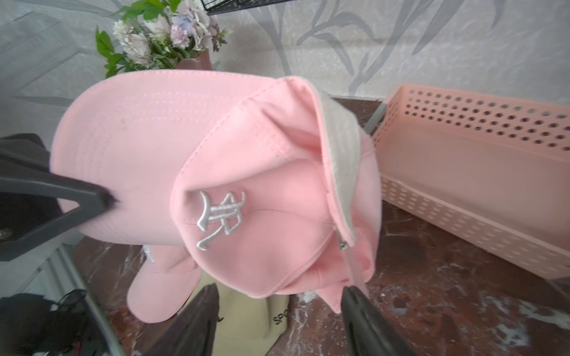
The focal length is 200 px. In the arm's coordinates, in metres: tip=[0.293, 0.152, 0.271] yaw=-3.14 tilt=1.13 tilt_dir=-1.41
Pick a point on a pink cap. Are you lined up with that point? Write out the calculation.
Pink cap: pixel (234, 162)
Where the gripper would land if lowered straight down: (335, 325)
Offset right in the image ~ -0.024 m
Offset up in the image ~ 0.068 m
Image right, in the arm's axes = (cos(yaw), sin(yaw)) = (cos(-3.14), sin(-3.14)) = (-1.000, -0.002)
Image up, in the arm's axes = (-sin(yaw), cos(yaw)) = (0.002, -1.000)
Move = offset right * image right + offset up * image up = -0.024 * (-1.000, -0.002) + 0.068 * (0.002, -1.000) = (0.024, -0.068) m
New position = tip + move = (0.293, 0.152) + (0.024, -0.068) = (0.317, 0.084) m
Distance to move = sqrt(0.024**2 + (-0.068)**2) = 0.072 m
Lined up (within 0.02 m)? 0.072 >= 0.02, so no
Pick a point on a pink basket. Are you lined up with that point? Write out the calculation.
Pink basket: pixel (473, 153)
Where the gripper would land if lowered straight down: (335, 325)
Offset right in the image ~ 0.282 m
Offset up in the image ~ 0.236 m
Image right, in the arm's axes = (cos(yaw), sin(yaw)) = (cos(-3.14), sin(-3.14)) = (-1.000, -0.002)
Image up, in the arm's axes = (-sin(yaw), cos(yaw)) = (0.002, -1.000)
Move = offset right * image right + offset up * image up = 0.282 * (-1.000, -0.002) + 0.236 * (0.002, -1.000) = (-0.282, -0.237) m
New position = tip + move = (0.293, 0.152) + (-0.282, -0.237) = (0.011, -0.085) m
Distance to move = sqrt((-0.282)**2 + (-0.237)**2) = 0.368 m
Lined up (within 0.02 m)? 0.368 >= 0.02, so no
